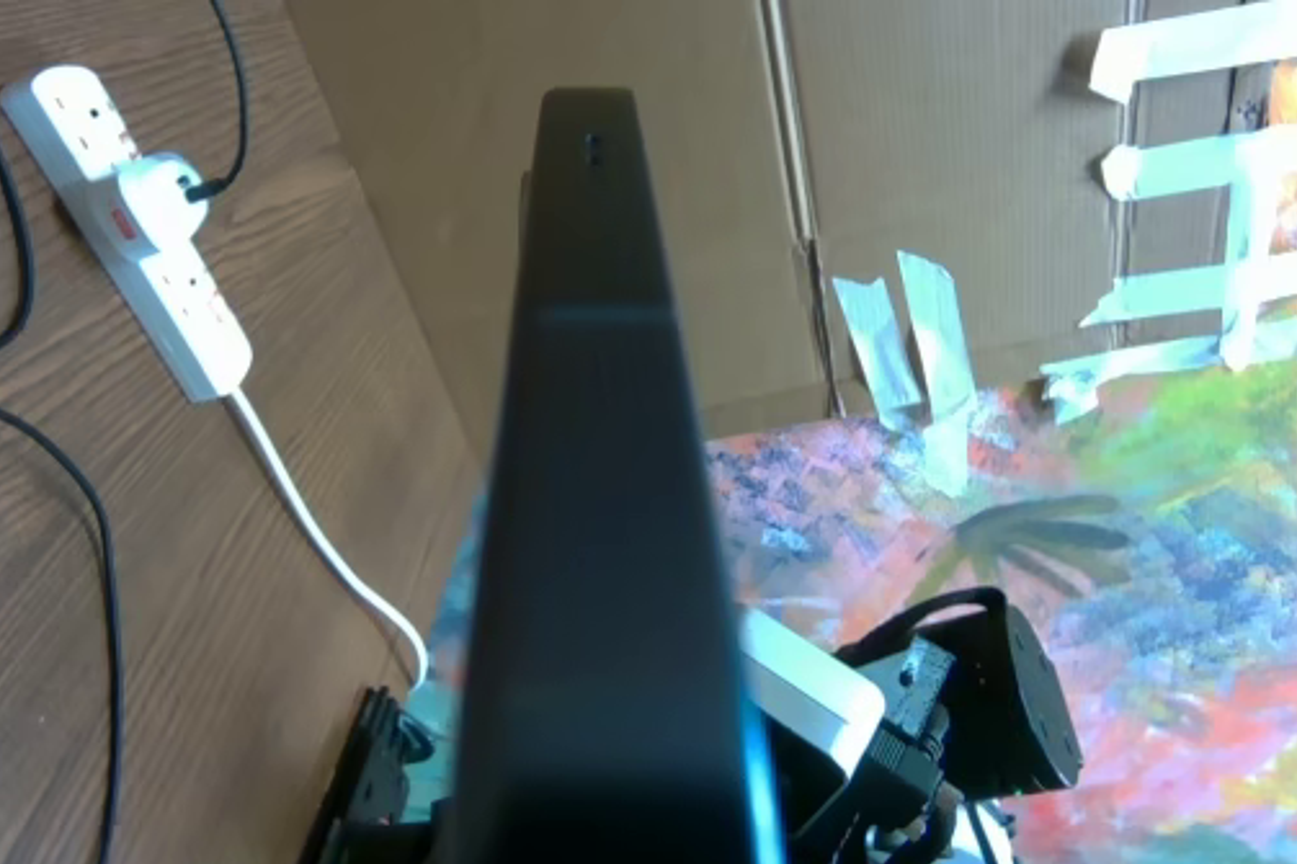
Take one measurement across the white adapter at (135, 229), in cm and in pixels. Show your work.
True size ≈ 6.5 cm
Opposite edges: (96, 255), (185, 198)
Size in pixels = √((185 − 96)² + (255 − 198)²) = 106 px
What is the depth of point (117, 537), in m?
0.477
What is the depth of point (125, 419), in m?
0.498
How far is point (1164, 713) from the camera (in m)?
1.243
